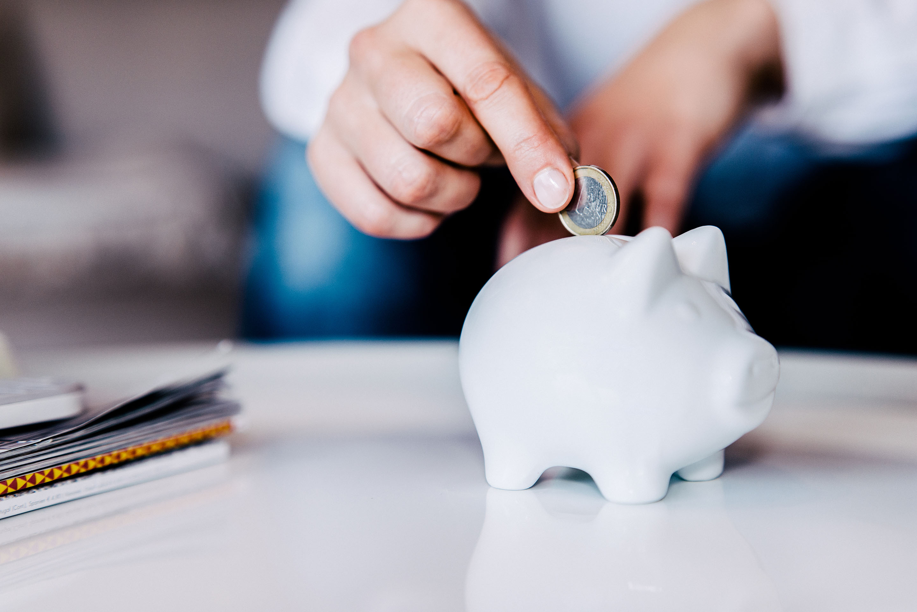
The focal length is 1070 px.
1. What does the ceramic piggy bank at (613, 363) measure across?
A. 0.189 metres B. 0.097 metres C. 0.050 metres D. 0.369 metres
B.
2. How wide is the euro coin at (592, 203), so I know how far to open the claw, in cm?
2.4 centimetres
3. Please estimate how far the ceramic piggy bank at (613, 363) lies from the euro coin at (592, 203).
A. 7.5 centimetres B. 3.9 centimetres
A.
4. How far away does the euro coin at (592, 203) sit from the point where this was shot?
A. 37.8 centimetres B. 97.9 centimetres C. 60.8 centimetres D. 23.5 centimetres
A.
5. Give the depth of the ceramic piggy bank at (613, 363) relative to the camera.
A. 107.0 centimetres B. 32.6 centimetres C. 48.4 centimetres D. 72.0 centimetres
B.
